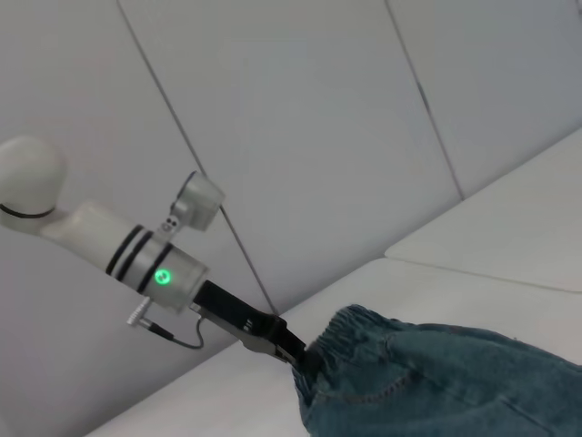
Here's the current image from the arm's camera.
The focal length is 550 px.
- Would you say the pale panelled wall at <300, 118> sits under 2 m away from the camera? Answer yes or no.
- Yes.
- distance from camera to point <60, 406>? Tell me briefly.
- It's roughly 0.805 m from the lens.
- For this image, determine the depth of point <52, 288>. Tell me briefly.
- Roughly 0.781 m.
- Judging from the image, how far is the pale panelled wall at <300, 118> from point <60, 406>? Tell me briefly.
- 0.555 m
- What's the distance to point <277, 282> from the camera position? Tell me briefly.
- That's 0.884 m.
